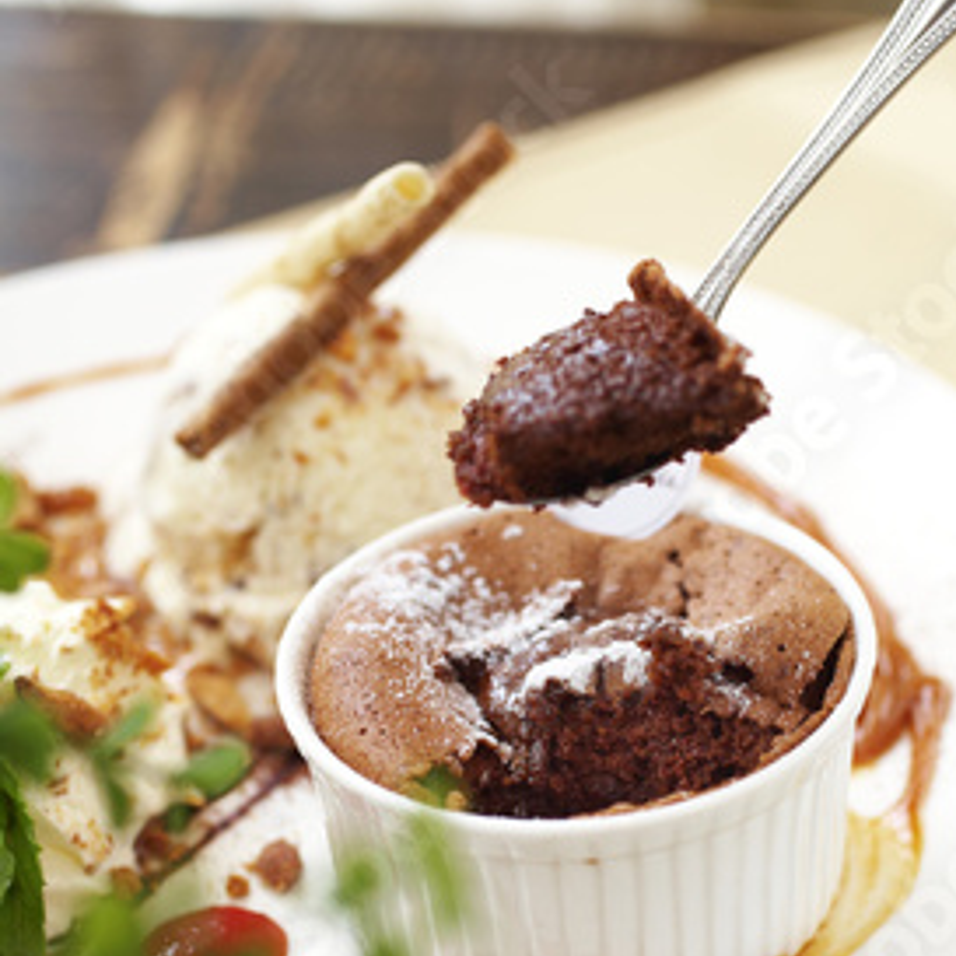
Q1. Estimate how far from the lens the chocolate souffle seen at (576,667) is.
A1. 39 centimetres

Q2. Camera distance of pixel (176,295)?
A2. 55 centimetres

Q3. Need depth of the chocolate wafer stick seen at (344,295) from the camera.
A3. 48 centimetres

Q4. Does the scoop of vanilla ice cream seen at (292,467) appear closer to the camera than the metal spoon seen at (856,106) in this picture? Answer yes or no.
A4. no

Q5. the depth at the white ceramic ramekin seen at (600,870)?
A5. 37 centimetres

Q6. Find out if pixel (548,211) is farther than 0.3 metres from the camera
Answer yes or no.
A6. yes

